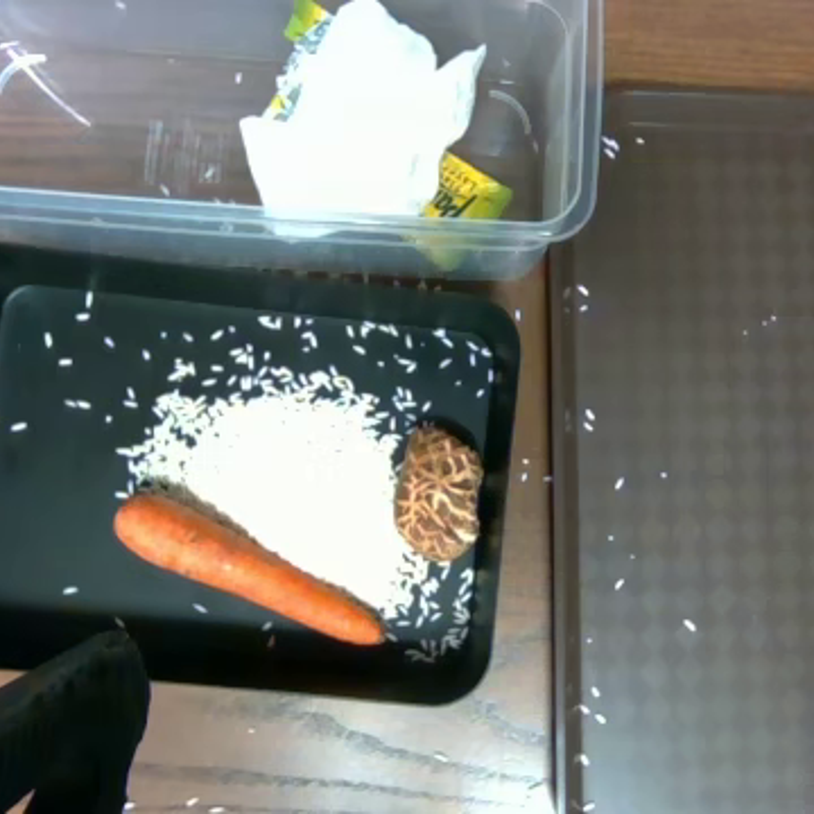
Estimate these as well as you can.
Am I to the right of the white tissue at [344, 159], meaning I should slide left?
yes

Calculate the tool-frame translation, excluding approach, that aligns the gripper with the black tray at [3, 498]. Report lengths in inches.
left by 9.4 inches and down by 4.9 inches

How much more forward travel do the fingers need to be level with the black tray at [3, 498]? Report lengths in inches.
approximately 9.0 inches

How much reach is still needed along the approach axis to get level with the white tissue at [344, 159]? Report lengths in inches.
approximately 11.3 inches

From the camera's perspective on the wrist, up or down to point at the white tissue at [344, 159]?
up

